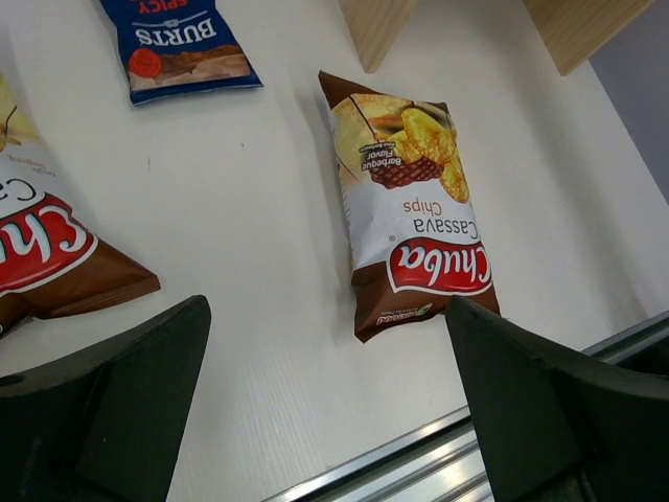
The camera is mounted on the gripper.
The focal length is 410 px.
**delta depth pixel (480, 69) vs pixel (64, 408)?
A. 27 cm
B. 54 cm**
B.

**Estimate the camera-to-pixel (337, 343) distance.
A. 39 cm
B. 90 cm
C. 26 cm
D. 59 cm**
A.

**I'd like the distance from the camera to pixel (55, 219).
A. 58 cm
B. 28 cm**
B.

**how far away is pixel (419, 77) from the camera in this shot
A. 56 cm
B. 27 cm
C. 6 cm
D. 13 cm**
A.

